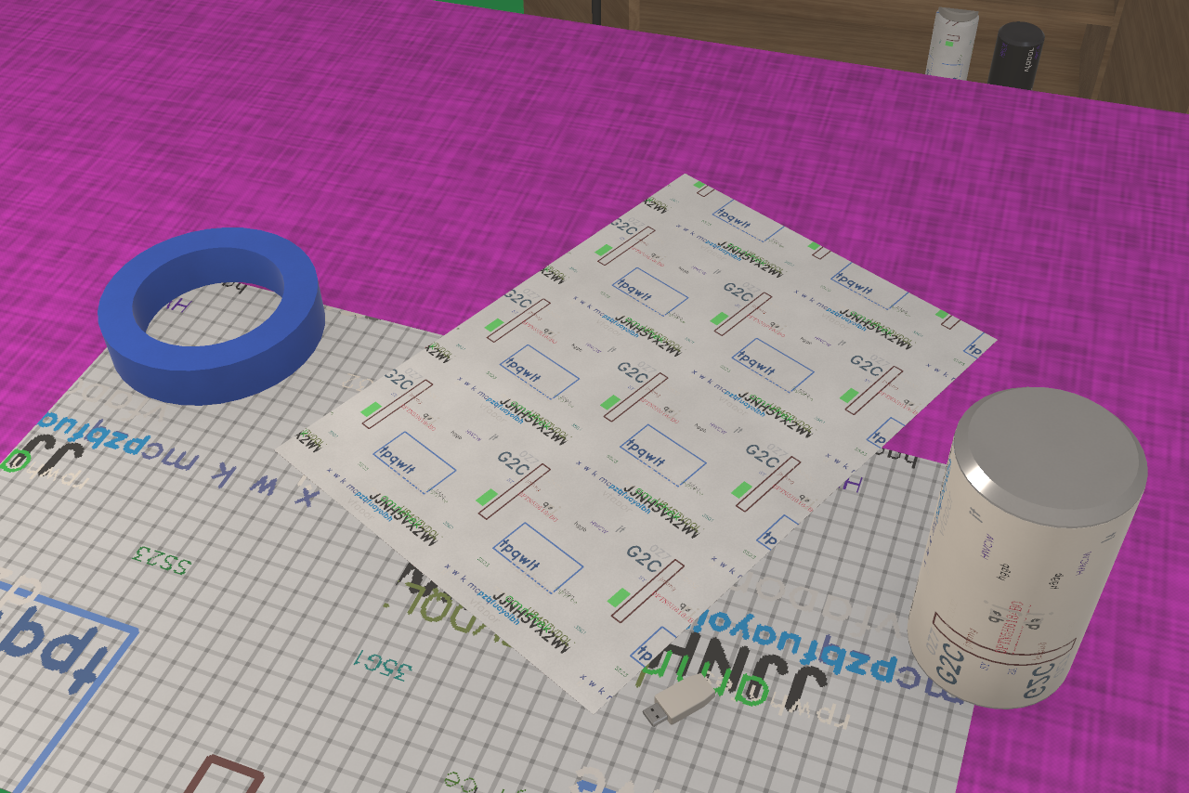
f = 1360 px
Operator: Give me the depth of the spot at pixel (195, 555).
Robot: 23.7 inches
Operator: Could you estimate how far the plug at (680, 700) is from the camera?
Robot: 21.2 inches
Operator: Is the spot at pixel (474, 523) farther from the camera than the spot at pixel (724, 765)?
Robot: yes
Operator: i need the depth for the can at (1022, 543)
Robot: 18.3 inches
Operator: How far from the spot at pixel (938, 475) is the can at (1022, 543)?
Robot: 6.4 inches
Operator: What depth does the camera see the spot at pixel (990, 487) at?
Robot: 18.2 inches
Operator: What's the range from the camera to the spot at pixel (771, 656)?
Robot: 22.0 inches
